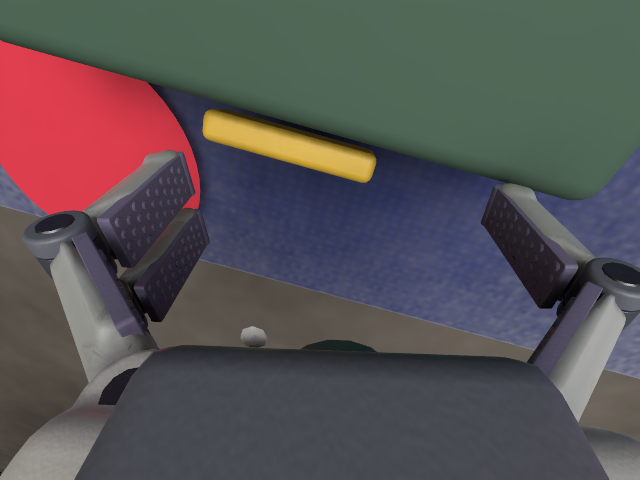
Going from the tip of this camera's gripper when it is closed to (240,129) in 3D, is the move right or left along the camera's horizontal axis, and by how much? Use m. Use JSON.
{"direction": "left", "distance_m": 0.043}

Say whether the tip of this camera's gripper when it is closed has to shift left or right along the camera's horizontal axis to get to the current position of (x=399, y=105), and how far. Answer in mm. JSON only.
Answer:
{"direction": "right", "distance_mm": 21}

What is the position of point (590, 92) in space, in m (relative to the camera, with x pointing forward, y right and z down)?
(0.104, 0.090, -0.049)

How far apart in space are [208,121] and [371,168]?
2.94 inches

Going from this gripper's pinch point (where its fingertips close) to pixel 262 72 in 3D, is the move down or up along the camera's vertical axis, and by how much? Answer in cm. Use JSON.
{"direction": "up", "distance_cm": 4.5}

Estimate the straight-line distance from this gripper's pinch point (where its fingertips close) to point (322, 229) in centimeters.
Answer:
10.7

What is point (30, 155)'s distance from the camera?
9.12 inches

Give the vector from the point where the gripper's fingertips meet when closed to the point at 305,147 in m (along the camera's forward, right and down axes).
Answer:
(0.006, -0.014, -0.025)

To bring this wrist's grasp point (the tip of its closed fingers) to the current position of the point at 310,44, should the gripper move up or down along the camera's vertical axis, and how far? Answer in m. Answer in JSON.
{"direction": "up", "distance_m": 0.051}

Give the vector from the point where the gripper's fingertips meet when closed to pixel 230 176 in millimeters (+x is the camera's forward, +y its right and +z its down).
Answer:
(92, -72, -29)

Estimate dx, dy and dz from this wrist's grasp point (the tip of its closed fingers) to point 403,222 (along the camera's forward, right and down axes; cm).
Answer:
(9.3, 5.2, 0.3)

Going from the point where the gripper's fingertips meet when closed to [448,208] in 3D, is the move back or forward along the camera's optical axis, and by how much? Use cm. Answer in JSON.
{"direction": "forward", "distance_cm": 8.2}

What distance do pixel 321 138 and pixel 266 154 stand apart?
2.6 centimetres

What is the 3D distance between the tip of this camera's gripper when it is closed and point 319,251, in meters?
0.122

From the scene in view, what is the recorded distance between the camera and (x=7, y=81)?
0.662ft

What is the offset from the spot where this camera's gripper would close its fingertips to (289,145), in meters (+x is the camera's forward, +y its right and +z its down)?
(0.007, -0.021, -0.026)

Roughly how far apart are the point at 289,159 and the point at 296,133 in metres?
0.012

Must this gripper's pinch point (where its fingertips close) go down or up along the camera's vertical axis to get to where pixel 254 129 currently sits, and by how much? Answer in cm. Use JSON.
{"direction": "up", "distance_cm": 3.2}

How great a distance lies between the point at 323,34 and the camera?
0.106 metres

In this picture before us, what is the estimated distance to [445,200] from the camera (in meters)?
0.211
